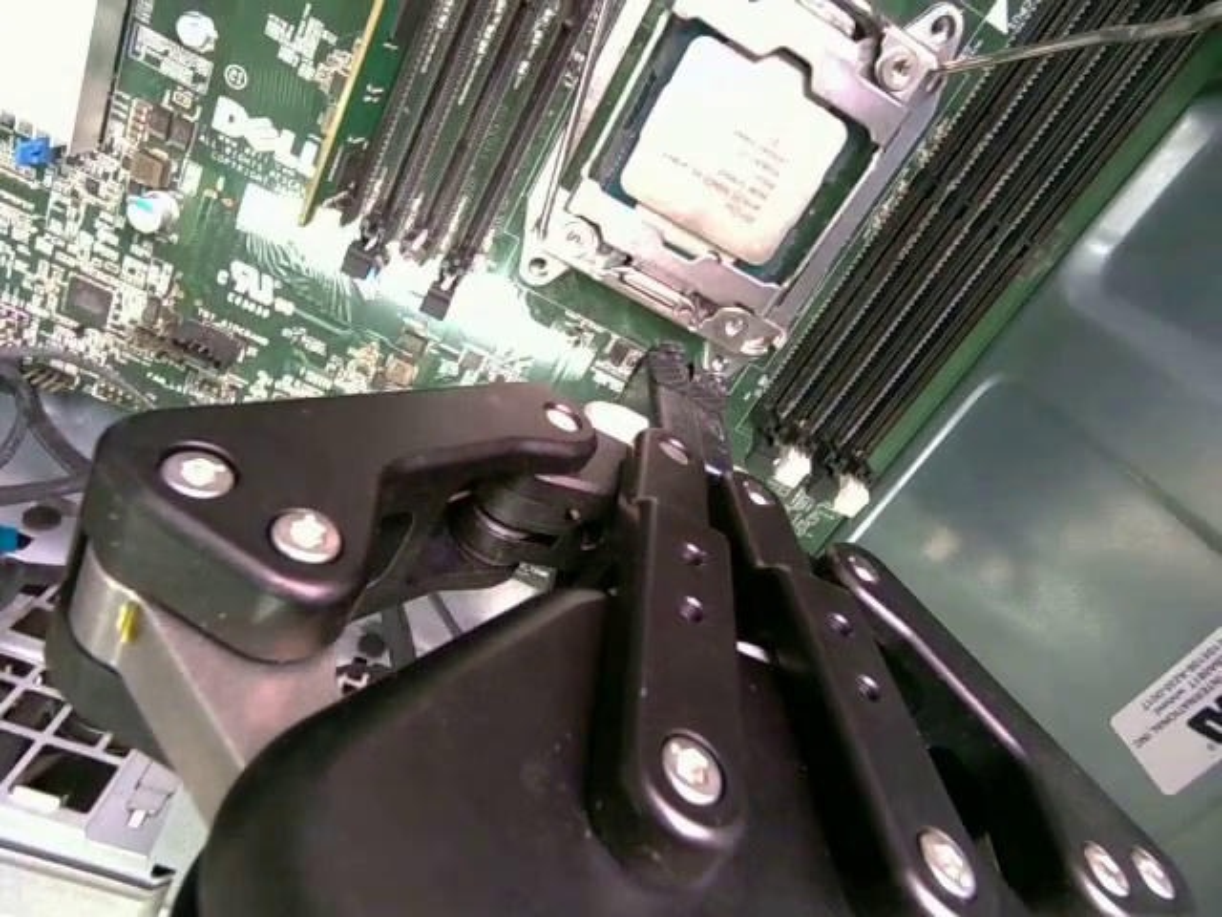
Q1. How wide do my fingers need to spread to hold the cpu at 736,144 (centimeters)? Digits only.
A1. 4.3

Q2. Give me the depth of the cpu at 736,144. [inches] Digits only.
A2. 6.9

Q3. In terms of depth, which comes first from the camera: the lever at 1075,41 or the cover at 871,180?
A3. lever

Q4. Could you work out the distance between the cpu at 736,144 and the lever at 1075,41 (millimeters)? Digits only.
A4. 68

